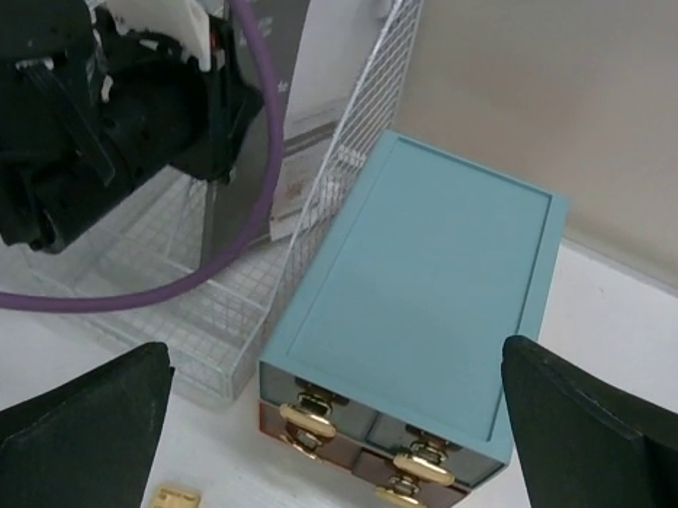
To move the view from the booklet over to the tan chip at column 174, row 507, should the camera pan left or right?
left
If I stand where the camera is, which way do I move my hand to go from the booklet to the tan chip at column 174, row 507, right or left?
left
